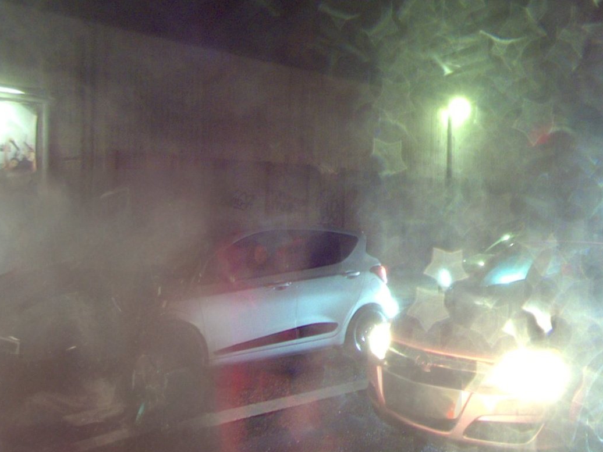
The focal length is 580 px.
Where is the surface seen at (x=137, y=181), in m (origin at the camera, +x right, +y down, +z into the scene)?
(-3.01, -0.81, 11.32)

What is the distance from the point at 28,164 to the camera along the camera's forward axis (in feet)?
33.4

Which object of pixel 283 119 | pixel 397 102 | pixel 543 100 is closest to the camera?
pixel 283 119

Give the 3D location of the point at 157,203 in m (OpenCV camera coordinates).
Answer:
(-2.70, -0.42, 11.51)

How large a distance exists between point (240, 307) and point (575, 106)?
17.0 metres

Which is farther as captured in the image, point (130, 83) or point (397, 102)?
point (397, 102)

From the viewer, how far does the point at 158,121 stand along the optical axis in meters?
11.5

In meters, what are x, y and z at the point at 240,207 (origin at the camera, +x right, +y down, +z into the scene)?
(-1.26, -0.37, 12.50)

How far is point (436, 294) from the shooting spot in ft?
14.7

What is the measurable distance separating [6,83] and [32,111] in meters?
0.68

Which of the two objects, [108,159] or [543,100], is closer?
[108,159]

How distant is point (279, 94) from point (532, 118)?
12.4 m

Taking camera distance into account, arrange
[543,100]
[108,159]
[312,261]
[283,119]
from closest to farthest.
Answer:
[312,261]
[108,159]
[283,119]
[543,100]

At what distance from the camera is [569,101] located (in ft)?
58.0

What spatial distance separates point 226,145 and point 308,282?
6.89 metres

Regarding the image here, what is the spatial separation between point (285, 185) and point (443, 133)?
5.48 metres

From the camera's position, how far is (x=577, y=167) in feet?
66.7

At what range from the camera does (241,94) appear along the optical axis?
40.9 ft

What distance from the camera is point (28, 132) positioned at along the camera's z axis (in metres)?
10.2

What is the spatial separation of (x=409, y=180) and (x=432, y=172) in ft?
3.06

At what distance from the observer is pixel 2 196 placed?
1001 cm

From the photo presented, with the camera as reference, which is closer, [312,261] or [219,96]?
[312,261]

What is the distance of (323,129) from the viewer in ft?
44.9
